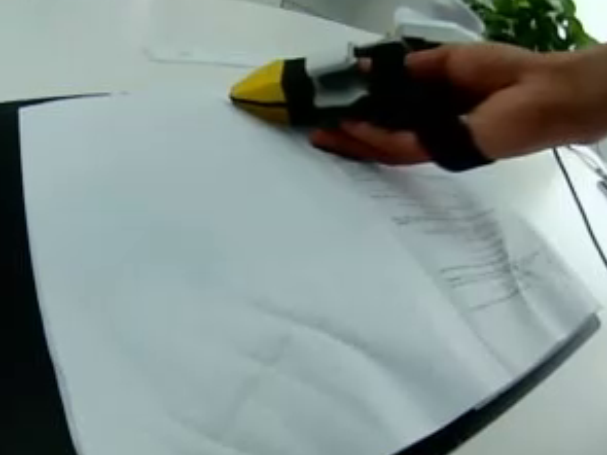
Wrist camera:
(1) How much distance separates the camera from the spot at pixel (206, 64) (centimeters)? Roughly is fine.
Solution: 44 cm
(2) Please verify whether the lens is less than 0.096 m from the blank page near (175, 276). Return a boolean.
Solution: False
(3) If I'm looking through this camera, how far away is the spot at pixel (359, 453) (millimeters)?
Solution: 137 mm
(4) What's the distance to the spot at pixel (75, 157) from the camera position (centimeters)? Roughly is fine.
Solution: 22 cm
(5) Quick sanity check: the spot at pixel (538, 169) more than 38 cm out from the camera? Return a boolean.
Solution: True
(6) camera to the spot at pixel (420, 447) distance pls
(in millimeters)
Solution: 153 mm
